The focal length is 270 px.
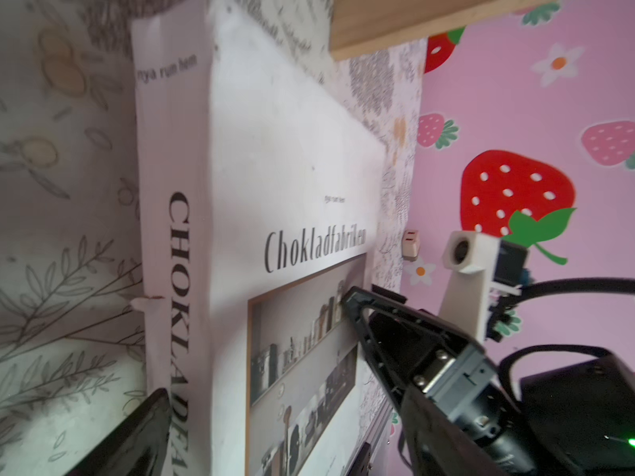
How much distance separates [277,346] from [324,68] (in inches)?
7.78

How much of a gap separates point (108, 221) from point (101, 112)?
0.116 ft

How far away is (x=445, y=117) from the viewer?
0.59 m

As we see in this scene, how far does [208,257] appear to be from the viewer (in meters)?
0.09

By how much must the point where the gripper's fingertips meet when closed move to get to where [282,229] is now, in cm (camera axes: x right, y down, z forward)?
(-0.5, -5.8, 2.7)

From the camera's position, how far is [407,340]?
0.20 metres

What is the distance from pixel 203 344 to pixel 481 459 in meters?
0.08

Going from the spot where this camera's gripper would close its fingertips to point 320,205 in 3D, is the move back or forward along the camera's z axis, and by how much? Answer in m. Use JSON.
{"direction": "forward", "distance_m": 0.059}

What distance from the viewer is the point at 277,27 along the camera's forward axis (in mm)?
163

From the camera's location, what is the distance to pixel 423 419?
0.08 meters

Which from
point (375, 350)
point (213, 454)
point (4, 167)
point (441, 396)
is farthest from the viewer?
point (375, 350)

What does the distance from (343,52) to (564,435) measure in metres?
0.29

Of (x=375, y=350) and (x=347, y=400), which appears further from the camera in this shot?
(x=347, y=400)

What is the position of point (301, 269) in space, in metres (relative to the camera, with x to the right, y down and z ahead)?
(-0.009, 0.016, 0.138)

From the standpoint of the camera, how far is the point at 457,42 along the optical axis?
588mm

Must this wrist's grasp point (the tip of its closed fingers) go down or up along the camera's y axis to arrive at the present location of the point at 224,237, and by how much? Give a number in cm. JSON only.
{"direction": "up", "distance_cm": 5.5}

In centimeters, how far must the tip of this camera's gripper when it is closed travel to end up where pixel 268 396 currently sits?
3.7

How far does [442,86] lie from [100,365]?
697 mm

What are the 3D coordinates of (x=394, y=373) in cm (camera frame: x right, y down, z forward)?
(5.2, 8.7, 18.7)

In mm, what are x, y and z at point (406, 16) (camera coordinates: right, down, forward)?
(58, -139, 193)

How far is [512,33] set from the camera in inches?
21.53

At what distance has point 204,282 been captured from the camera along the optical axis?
3.36 inches

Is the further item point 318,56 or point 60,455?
point 318,56

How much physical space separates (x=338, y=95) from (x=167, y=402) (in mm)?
242

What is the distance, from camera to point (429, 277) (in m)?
0.61

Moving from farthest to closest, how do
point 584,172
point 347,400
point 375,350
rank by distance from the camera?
point 584,172 > point 347,400 > point 375,350
